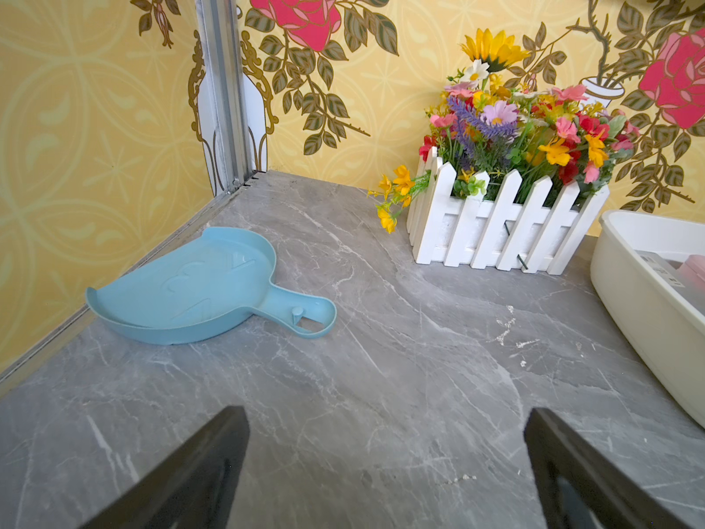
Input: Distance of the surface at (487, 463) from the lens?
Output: 0.195 meters
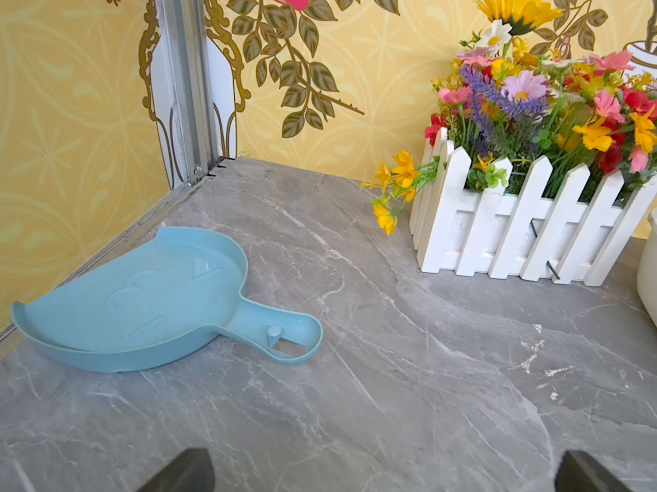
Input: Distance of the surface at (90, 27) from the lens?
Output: 0.368 meters
